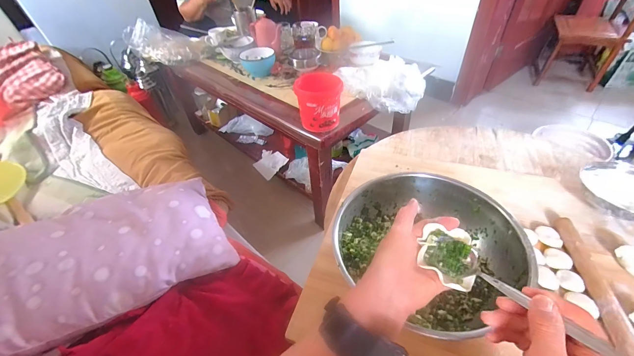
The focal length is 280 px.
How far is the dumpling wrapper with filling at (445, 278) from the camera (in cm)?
33.1
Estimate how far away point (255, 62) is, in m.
1.107
